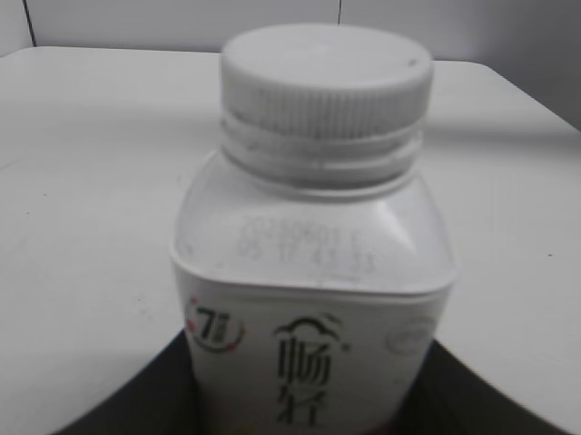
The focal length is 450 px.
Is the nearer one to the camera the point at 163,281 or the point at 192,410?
the point at 192,410

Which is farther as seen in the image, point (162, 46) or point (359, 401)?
point (162, 46)

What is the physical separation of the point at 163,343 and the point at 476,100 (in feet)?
1.271

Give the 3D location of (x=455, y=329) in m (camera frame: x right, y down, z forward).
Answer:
(0.069, 0.053, 0.189)

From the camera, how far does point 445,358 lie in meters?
0.088

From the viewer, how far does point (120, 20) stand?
0.554 meters

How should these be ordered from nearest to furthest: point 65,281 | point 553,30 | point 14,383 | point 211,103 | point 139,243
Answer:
point 14,383
point 65,281
point 139,243
point 211,103
point 553,30

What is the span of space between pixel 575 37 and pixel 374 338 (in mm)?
603

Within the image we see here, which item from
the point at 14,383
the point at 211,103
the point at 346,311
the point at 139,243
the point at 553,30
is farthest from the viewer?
the point at 553,30

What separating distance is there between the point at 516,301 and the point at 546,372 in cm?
3.9

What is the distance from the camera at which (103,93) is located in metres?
0.429

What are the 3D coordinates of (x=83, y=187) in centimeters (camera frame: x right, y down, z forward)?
(-13.0, -1.0, 28.2)

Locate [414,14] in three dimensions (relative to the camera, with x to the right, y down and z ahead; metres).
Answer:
(0.145, -0.221, 0.527)

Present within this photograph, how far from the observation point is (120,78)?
47.0 centimetres

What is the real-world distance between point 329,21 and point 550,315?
0.427 meters

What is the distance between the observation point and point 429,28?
536mm

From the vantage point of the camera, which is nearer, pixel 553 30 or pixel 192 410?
pixel 192 410

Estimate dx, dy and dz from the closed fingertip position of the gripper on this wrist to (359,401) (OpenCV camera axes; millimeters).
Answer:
(10, 1, -39)

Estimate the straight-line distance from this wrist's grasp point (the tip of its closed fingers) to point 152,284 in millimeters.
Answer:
111

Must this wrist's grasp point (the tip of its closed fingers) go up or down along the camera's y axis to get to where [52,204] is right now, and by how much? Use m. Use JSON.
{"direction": "up", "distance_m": 0.034}

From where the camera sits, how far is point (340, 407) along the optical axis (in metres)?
0.081

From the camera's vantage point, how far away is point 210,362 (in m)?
0.080

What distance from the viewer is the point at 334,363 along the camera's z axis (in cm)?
7.7

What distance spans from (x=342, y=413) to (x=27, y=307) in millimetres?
165

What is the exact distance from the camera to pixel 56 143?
0.333 metres

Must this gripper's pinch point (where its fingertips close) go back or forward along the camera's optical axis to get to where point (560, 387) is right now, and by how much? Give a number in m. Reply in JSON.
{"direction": "forward", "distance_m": 0.046}

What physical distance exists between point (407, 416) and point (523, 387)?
0.335 feet
